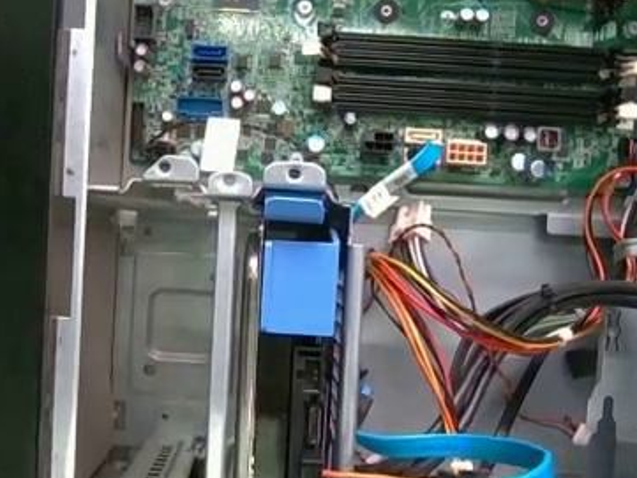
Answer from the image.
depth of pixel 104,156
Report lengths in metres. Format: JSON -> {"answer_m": 0.301}
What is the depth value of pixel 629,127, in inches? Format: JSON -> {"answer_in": 13.6}
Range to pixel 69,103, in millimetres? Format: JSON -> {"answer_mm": 181}
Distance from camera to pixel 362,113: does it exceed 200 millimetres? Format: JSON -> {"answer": true}
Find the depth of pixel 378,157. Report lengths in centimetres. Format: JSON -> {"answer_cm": 33.6}
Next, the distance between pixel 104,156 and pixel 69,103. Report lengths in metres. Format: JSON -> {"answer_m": 0.123}
